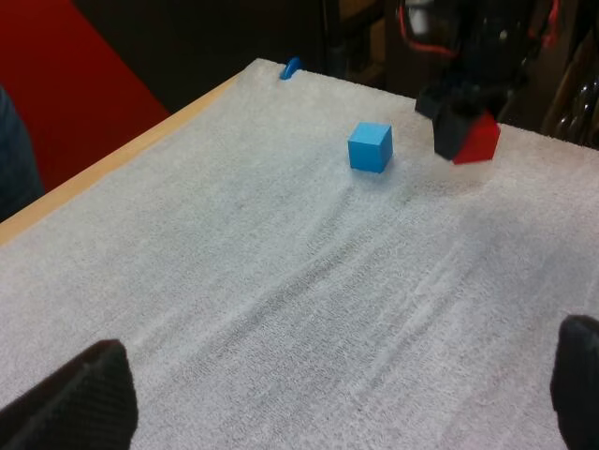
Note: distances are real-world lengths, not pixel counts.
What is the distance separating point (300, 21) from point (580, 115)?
588mm

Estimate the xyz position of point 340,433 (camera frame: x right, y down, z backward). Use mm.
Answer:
(21, 143, -414)

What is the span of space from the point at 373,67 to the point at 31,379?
1620 millimetres

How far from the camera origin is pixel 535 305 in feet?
1.56

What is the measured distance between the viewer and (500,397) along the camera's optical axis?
0.42 metres

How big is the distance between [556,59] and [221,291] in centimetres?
99.4

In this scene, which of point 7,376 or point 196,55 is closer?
point 7,376

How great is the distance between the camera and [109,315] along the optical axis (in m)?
0.52

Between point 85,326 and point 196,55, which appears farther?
point 196,55

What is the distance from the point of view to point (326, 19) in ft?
3.34

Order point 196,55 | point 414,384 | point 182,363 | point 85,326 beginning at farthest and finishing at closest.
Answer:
point 196,55
point 85,326
point 182,363
point 414,384

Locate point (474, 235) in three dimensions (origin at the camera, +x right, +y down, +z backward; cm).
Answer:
(15.3, 0.0, -54.0)

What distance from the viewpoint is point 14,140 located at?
0.68 meters

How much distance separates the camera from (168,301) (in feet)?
1.71

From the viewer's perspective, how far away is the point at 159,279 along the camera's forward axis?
0.54 m

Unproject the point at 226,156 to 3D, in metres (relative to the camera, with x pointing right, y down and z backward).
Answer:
(-0.100, -0.093, -0.673)

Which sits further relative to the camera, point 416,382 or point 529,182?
point 529,182

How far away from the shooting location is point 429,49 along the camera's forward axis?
0.50 meters

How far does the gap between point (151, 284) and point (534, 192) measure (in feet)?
1.27

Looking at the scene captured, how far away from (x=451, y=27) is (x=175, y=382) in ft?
1.21

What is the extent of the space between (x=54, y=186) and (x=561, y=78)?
0.98 metres

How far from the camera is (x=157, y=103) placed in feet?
3.46

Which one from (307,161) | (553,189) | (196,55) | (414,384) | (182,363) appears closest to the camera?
(414,384)
